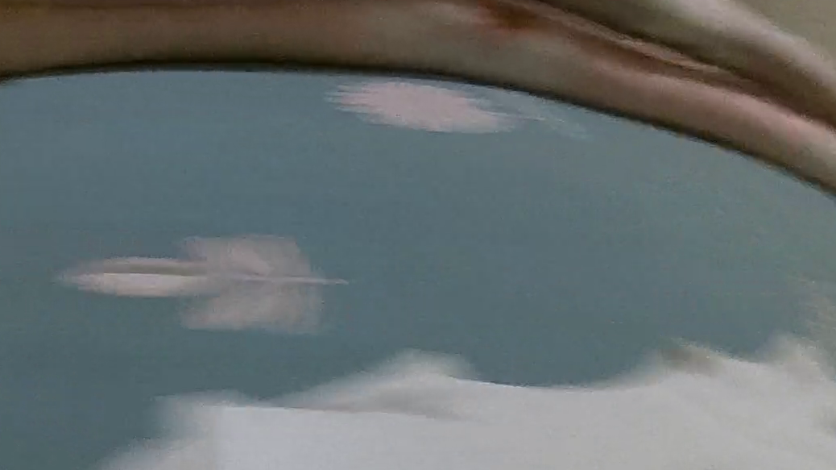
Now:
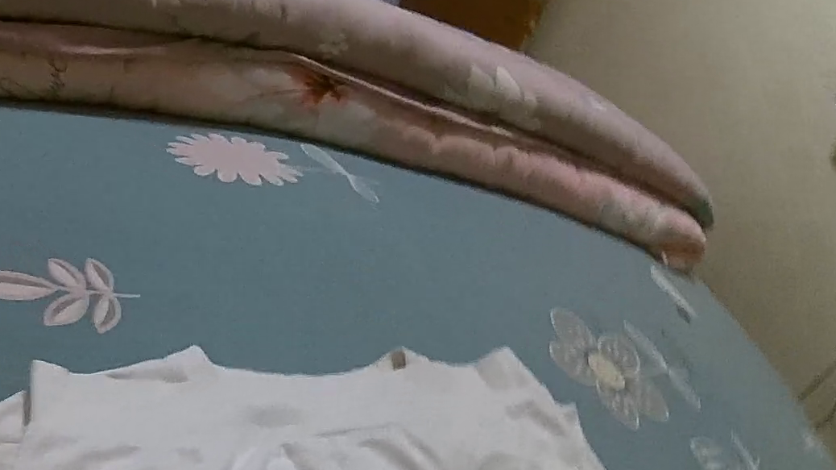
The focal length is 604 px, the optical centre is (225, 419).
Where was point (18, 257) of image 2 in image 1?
[163, 242]
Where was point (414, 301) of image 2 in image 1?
[673, 276]
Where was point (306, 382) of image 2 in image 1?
[585, 402]
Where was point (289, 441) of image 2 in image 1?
out of view
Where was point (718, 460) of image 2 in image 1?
out of view
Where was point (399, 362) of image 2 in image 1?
[686, 364]
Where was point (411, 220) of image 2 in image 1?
[637, 174]
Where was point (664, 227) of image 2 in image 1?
out of view
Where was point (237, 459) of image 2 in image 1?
out of view
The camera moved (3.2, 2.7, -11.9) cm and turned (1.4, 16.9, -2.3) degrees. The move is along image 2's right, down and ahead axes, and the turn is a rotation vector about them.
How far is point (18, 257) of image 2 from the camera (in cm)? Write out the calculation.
Same point in image 1: (163, 242)
Lens distortion: too large to triangulate
Depth by eye ≈ 41.1 cm
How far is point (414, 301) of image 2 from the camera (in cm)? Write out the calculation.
Same point in image 1: (673, 276)
Lens distortion: too large to triangulate
Depth by eye ≈ 50.9 cm
